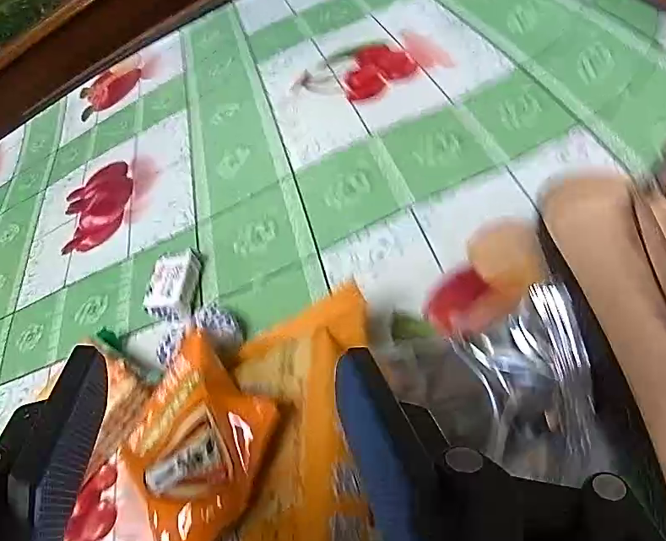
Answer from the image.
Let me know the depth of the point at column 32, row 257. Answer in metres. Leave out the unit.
0.324

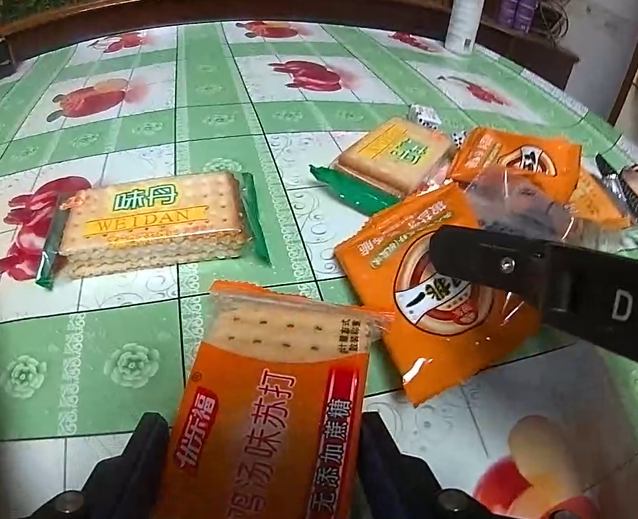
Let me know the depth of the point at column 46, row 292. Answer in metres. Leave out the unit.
0.159

